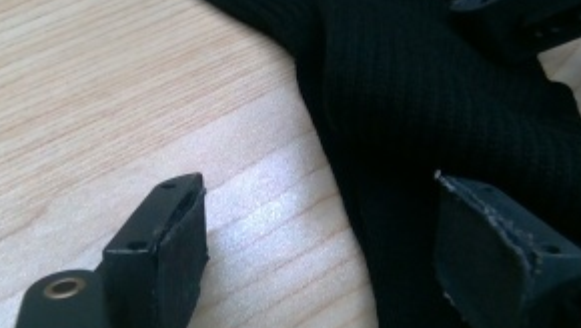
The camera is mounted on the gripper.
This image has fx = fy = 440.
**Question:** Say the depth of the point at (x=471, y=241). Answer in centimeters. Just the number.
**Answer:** 8.1

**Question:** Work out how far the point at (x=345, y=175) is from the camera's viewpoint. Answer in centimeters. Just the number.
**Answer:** 10.8

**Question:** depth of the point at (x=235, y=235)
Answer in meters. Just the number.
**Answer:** 0.109

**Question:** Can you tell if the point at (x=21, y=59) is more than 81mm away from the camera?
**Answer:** yes

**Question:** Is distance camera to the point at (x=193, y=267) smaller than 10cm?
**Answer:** yes

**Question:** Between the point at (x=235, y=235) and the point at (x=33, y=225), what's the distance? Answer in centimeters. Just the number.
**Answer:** 5.1

